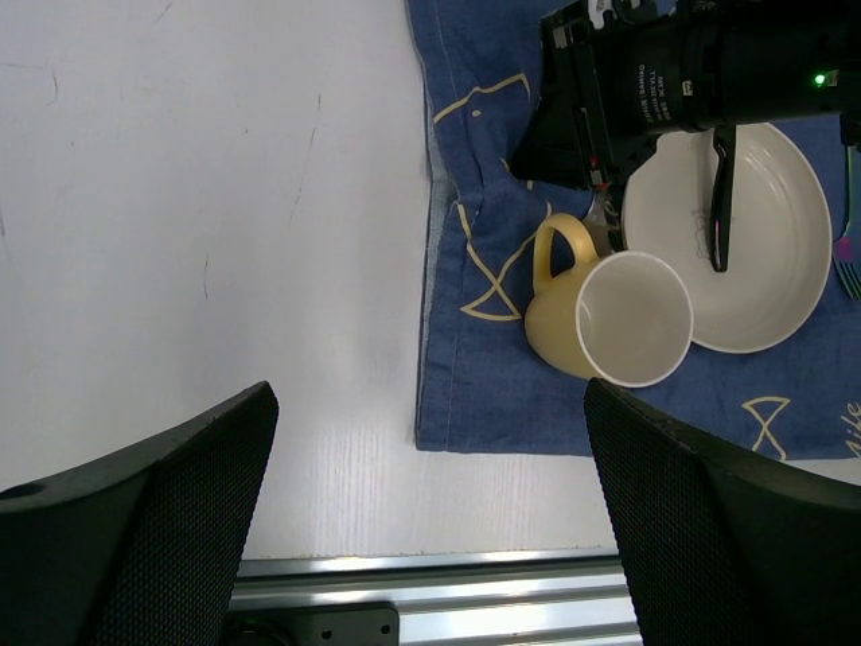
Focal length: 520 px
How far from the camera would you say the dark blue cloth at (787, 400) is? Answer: 43.6 centimeters.
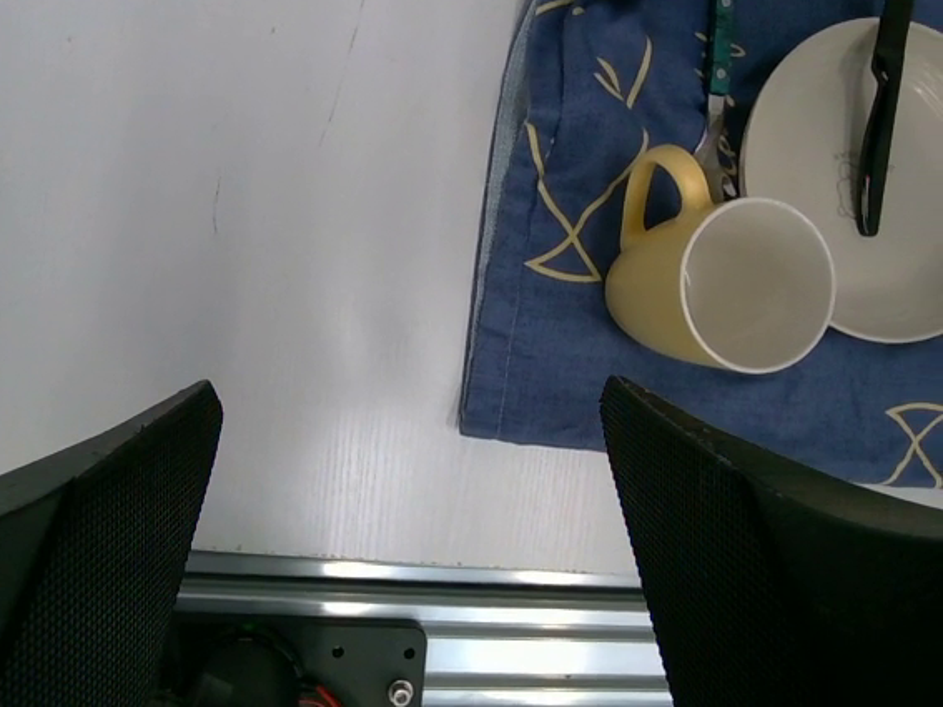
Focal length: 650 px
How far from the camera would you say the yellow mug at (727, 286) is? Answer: 34.3 centimeters.
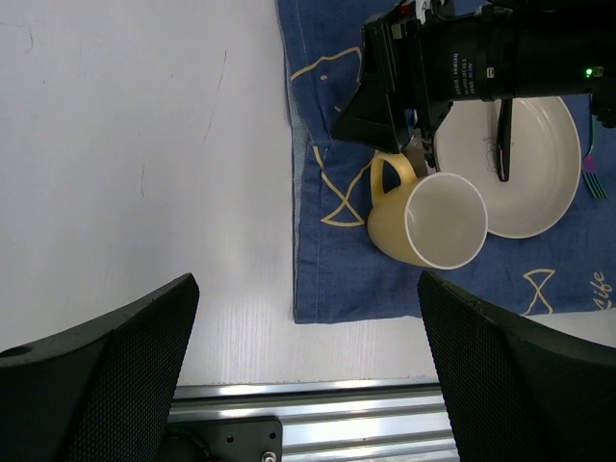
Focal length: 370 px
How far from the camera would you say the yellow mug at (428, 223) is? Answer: 36.4 centimeters.
